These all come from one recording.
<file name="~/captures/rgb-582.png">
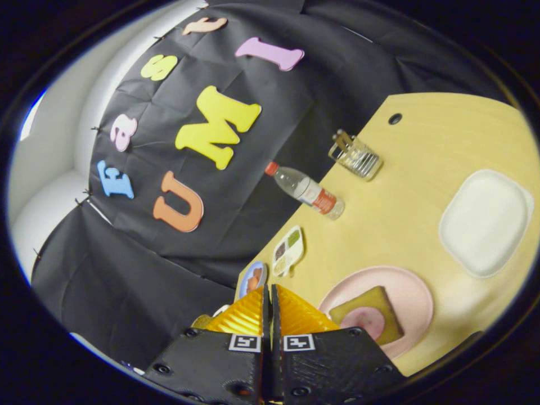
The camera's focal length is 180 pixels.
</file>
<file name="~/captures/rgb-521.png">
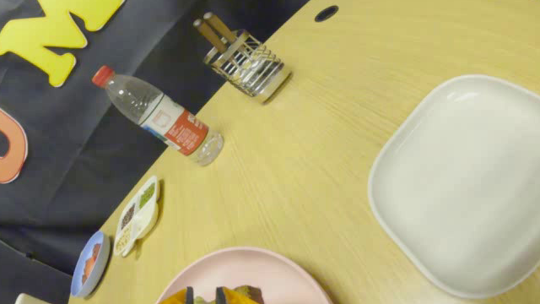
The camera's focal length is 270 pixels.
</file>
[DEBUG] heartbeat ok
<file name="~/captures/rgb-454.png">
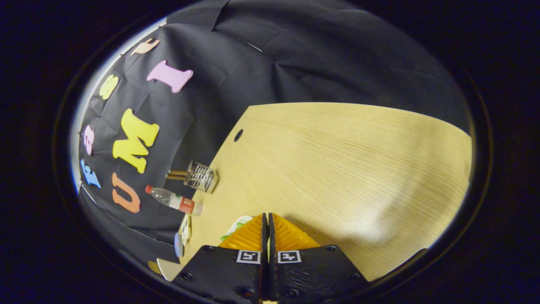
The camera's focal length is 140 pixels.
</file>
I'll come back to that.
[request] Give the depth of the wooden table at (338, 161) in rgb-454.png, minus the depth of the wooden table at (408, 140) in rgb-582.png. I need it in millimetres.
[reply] -178
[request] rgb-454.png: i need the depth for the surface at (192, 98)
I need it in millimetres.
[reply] 588
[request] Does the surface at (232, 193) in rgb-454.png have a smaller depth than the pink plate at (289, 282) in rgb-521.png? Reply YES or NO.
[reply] NO.
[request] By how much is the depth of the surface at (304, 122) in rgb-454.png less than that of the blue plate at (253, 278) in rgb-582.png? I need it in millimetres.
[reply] 430
